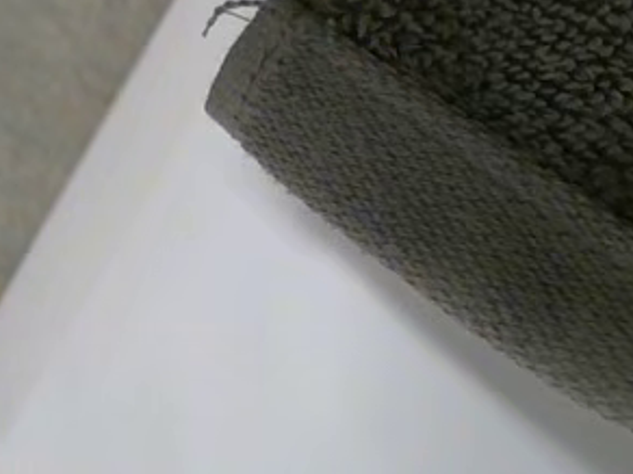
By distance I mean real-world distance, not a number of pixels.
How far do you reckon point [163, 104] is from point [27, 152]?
Roughly 4.7 inches.

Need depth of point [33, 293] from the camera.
It's 18.9 inches away.

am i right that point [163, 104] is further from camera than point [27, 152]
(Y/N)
N

